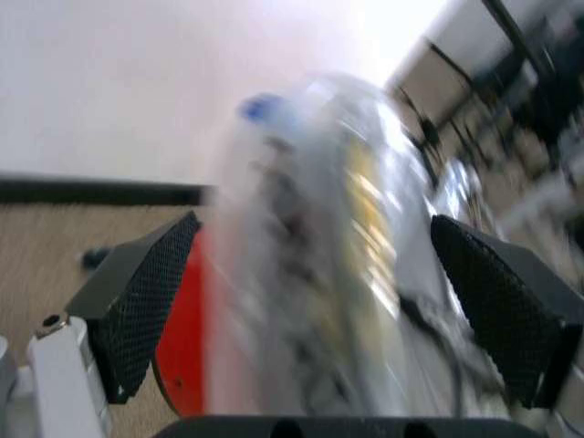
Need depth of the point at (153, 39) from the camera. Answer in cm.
Close to 37.8 centimetres.
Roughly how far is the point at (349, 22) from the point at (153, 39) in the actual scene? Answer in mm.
That's roughly 302 millimetres.
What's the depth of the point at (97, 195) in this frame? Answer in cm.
Close to 51.0 centimetres.
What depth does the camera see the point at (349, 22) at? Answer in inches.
About 19.1 inches from the camera.
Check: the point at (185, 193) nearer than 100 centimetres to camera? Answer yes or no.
yes
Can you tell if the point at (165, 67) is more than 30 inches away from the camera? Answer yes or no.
no
